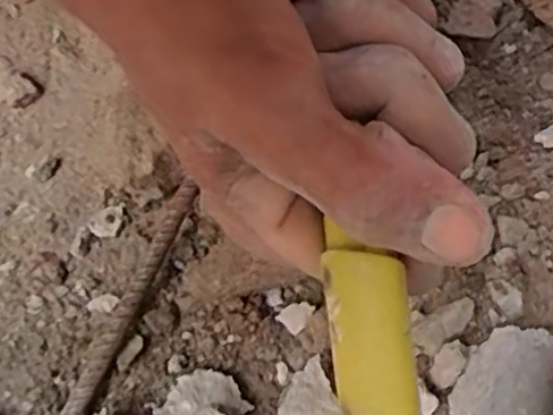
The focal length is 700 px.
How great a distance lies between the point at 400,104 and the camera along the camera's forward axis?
0.603 ft

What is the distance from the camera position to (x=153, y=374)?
304 millimetres

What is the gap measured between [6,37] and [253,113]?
284mm

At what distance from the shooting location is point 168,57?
0.183m

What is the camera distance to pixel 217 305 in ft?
1.035

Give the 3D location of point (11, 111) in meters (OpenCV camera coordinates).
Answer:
(-0.128, -0.047, 0.383)

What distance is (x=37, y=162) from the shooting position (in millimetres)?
366

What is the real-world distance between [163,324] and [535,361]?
156mm

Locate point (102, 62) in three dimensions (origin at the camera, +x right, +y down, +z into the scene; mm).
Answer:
(-87, -75, 395)

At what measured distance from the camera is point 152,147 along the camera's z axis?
32.8 cm

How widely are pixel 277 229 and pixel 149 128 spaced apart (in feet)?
0.529

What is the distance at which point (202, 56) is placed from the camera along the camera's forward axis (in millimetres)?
175

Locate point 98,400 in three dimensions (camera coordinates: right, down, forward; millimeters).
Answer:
(-70, 79, 299)

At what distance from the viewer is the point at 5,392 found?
306 millimetres

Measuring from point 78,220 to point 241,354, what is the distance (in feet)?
0.336

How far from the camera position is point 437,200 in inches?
6.48
